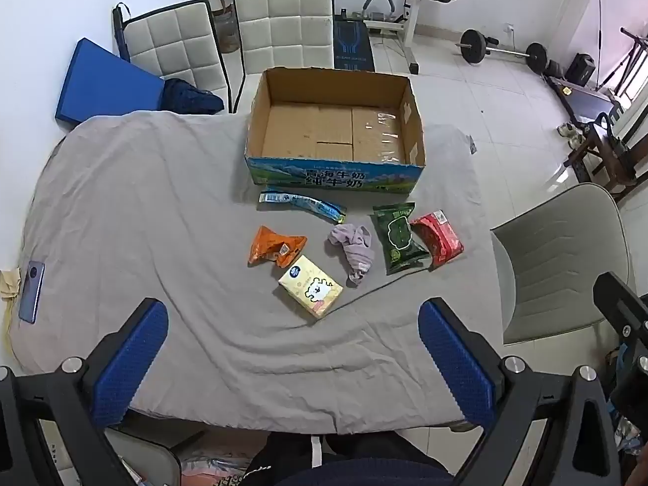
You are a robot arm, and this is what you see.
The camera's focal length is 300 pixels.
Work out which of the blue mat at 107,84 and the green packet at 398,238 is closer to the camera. The green packet.
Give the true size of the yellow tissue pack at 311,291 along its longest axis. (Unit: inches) 3.5 inches.
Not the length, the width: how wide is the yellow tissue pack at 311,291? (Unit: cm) 6.2 centimetres.
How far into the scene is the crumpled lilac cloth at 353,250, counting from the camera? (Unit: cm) 48.9 centimetres.
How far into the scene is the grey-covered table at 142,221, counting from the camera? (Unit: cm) 53.3 centimetres.
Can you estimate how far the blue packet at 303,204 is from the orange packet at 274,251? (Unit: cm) 9.9 centimetres.
